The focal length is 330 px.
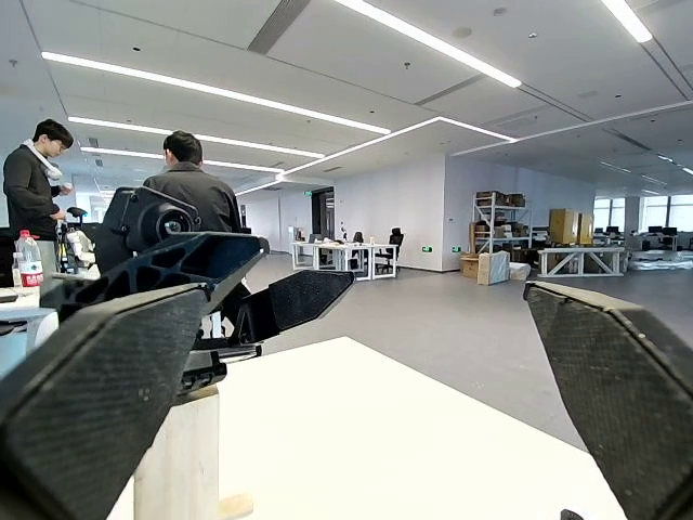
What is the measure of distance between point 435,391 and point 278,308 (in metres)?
0.454

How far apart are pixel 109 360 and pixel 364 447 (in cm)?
44.3

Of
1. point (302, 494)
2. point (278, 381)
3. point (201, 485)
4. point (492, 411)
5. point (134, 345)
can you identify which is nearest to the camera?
point (134, 345)

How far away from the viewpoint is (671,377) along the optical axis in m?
0.051

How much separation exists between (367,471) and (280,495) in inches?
4.06

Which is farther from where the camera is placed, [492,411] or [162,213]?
[492,411]

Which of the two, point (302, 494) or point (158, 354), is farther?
point (302, 494)

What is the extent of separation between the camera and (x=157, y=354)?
0.073 metres

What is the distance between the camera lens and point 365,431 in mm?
473

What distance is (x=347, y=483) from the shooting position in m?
0.384

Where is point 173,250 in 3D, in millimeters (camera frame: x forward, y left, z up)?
(150, 85, 11)

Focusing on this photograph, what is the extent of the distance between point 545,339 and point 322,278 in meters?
0.115

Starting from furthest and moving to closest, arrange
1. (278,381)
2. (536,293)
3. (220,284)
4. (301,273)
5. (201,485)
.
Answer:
1. (278,381)
2. (201,485)
3. (301,273)
4. (220,284)
5. (536,293)

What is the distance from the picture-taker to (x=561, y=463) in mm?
389

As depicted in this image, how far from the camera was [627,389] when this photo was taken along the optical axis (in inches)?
2.33

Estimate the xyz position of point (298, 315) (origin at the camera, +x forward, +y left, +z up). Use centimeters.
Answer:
(18.1, 3.4, -2.2)

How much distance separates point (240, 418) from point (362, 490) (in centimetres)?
25.1

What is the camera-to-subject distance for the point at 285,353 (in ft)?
2.535

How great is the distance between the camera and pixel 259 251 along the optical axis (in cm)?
15.0

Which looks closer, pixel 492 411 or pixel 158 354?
pixel 158 354

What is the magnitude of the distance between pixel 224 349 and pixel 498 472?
1.196 feet

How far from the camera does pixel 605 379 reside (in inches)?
2.54

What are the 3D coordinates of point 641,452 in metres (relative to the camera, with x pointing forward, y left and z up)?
(0.056, -0.048, -0.030)
